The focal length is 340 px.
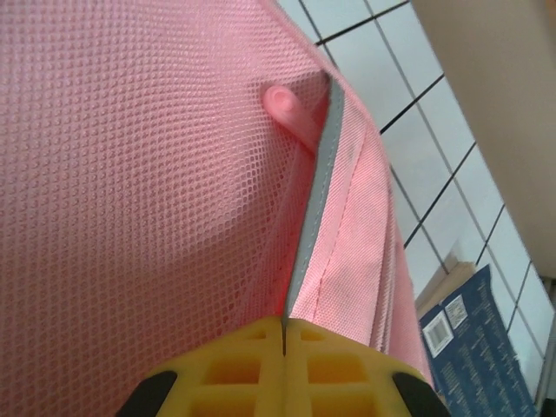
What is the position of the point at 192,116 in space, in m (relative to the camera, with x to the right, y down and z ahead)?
(-0.026, -0.029, 0.108)

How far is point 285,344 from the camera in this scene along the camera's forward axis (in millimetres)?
75

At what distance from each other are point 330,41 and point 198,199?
0.886 feet

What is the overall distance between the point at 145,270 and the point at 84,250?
1.6 centimetres

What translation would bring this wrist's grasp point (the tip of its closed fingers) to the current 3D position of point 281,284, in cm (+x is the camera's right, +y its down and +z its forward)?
(0.0, -1.0, 1.9)

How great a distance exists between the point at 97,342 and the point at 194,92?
77 mm

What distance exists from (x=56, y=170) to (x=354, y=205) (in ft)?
0.33

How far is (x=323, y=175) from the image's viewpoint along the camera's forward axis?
11.7 cm

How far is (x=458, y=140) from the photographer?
430 millimetres

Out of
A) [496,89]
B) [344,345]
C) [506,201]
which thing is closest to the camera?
[344,345]

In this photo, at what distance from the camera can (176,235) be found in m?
0.10

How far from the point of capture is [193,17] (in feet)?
0.37

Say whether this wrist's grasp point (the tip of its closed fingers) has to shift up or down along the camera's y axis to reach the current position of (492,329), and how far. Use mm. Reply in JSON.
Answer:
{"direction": "down", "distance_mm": 92}

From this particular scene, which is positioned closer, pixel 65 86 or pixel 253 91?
pixel 65 86

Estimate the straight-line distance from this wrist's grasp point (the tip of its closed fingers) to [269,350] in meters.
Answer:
0.02

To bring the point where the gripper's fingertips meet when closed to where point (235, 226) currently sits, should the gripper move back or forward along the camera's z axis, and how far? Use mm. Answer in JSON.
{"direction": "forward", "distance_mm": 19}

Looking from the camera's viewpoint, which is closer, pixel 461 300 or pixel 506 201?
pixel 461 300

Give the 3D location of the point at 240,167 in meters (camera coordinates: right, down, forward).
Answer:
(-0.012, -0.015, 0.117)

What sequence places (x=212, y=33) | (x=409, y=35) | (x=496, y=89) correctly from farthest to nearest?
(x=496, y=89) → (x=409, y=35) → (x=212, y=33)

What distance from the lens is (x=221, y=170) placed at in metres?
0.11

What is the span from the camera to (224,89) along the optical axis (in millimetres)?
119

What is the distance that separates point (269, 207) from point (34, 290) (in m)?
0.07

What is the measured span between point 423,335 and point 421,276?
0.187 feet

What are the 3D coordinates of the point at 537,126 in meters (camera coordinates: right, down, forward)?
(0.362, -0.117, 0.472)

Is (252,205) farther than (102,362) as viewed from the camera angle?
Yes

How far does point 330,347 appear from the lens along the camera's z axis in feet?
0.24

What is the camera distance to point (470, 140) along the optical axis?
45.1 cm
